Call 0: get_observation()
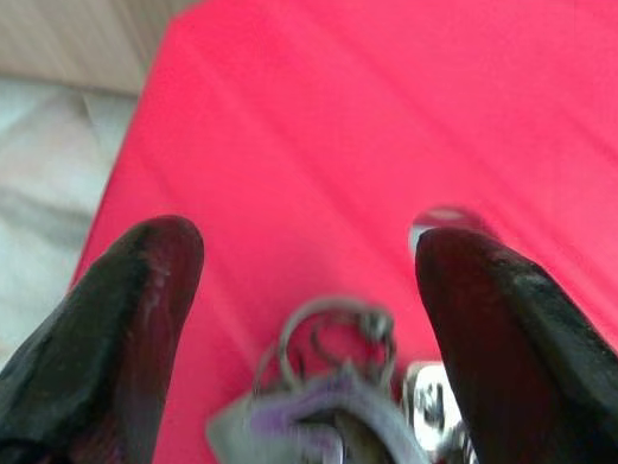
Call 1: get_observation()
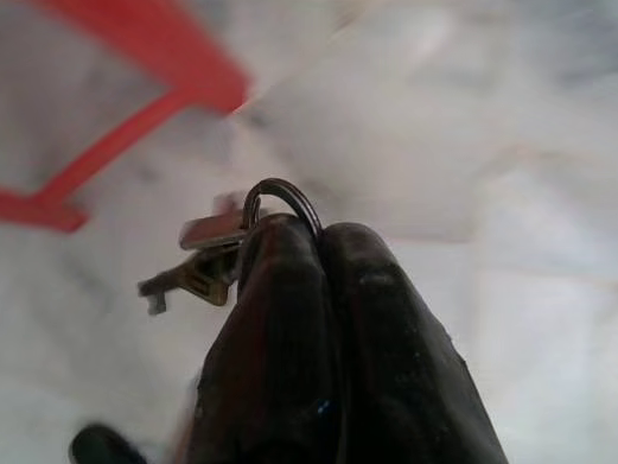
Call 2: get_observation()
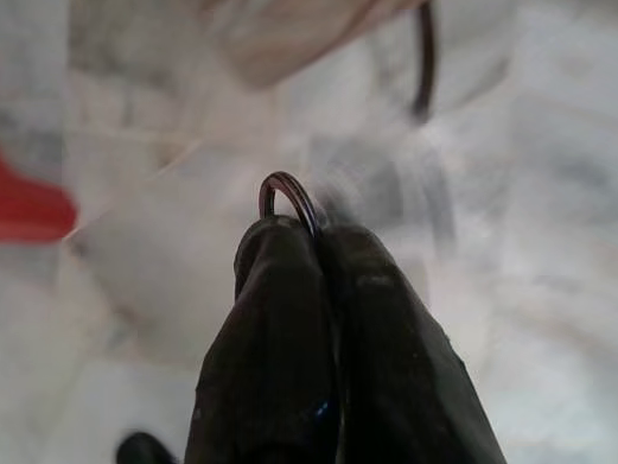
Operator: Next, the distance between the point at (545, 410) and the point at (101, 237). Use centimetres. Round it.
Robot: 65 cm
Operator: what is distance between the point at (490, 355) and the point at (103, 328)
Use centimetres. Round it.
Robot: 53 cm
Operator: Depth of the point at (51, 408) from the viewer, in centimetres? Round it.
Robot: 68 cm
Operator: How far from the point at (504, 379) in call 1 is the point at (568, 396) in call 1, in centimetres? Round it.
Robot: 8 cm
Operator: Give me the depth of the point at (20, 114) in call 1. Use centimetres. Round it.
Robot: 76 cm
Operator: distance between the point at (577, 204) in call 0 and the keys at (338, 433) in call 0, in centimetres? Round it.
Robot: 10 cm
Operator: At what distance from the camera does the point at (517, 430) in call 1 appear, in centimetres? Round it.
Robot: 64 cm
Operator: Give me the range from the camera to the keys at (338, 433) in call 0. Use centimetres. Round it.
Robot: 12 cm
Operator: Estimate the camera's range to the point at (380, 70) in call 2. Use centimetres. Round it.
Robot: 66 cm
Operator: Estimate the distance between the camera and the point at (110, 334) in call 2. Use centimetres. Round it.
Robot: 68 cm
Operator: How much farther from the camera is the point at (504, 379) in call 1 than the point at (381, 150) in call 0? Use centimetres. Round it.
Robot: 47 cm
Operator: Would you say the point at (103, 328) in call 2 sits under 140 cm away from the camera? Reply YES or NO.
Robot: YES
